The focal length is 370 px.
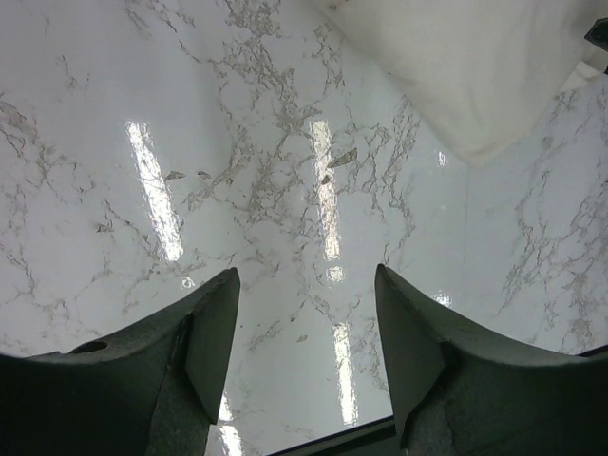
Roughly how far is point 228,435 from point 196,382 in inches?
12.76

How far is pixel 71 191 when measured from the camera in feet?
0.819

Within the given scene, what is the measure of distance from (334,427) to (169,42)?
0.389 metres

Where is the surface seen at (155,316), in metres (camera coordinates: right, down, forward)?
(-0.039, 0.022, 0.095)

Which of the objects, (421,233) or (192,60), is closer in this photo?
(192,60)

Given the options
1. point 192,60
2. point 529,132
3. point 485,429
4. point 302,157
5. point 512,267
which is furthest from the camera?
point 512,267

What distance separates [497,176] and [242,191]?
0.226m

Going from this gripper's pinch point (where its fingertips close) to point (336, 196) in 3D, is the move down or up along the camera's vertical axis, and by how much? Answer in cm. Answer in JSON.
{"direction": "up", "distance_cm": 4.5}

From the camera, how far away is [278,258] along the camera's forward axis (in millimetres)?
308

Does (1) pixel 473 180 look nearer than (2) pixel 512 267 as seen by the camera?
Yes

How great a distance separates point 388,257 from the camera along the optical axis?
1.099 feet

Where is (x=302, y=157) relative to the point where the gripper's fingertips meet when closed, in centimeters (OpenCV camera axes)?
(-0.4, -7.3, 13.2)

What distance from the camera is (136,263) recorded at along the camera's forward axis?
279 mm

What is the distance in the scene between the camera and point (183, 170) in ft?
0.864

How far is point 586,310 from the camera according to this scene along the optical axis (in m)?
0.436

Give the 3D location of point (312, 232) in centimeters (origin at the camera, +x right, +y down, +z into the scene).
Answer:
(0.2, 0.2, 30.7)

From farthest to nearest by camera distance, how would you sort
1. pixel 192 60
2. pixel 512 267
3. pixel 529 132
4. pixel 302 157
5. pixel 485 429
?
1. pixel 512 267
2. pixel 529 132
3. pixel 302 157
4. pixel 192 60
5. pixel 485 429

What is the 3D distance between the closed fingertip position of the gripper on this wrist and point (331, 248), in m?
0.168

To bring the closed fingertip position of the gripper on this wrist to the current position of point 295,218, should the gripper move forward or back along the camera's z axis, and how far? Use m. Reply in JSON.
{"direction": "forward", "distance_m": 0.149}

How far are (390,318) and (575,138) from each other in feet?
1.079

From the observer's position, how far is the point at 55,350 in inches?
11.32

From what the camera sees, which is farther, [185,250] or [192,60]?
[185,250]

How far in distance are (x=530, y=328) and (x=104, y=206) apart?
0.447m

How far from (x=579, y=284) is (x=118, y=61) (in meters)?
0.490

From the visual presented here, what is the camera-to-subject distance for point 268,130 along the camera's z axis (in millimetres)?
268

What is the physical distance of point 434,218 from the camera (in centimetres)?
33.2

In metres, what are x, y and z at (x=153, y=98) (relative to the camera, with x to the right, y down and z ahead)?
(-0.102, -0.086, 0.242)
